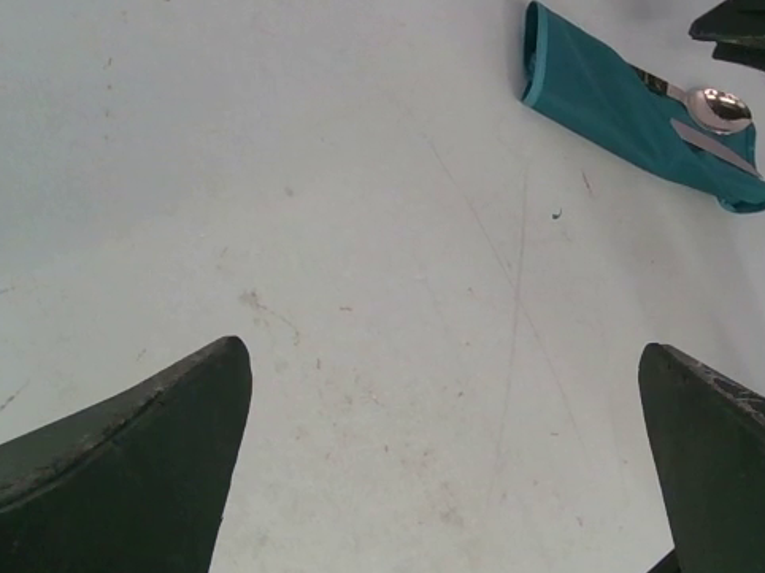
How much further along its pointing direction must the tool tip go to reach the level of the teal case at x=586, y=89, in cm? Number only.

36.9

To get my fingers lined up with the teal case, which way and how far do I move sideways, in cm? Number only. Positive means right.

11.1

